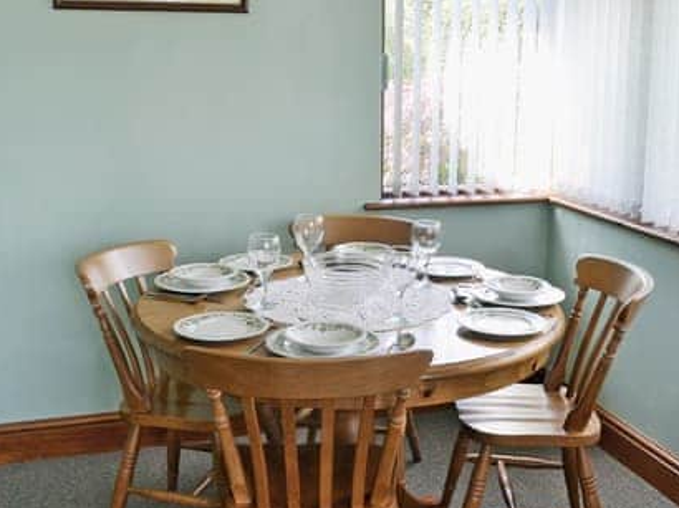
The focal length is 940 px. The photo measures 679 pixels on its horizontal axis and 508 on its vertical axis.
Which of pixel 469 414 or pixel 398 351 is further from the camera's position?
pixel 469 414

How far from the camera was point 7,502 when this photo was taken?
10.5 ft

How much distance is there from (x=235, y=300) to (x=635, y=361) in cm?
158

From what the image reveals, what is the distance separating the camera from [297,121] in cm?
355

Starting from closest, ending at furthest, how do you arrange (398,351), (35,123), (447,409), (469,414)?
(398,351) < (469,414) < (35,123) < (447,409)

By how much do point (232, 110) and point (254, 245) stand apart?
1.07 m

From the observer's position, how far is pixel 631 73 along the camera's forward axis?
340 cm

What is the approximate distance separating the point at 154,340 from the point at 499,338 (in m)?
0.86

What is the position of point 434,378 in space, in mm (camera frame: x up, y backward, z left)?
(-280, -2159, -215)

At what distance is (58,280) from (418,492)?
147 cm

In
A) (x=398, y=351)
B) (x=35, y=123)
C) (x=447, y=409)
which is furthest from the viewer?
(x=447, y=409)

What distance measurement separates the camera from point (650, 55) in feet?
10.9

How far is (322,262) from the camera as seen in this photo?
3007 mm

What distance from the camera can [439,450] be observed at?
3.55m

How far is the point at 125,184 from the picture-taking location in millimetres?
3419

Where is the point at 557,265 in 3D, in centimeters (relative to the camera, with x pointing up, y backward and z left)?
(-5, -394, -91)

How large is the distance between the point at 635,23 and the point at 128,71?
1.82 m

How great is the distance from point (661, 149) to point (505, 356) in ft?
4.55

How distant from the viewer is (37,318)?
135 inches

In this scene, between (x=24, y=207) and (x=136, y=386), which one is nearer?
(x=136, y=386)

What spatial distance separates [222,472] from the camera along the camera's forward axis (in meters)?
2.44

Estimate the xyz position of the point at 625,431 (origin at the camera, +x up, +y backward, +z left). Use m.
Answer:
(-0.64, -3.46, -1.03)

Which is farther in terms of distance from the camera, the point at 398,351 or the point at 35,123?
the point at 35,123
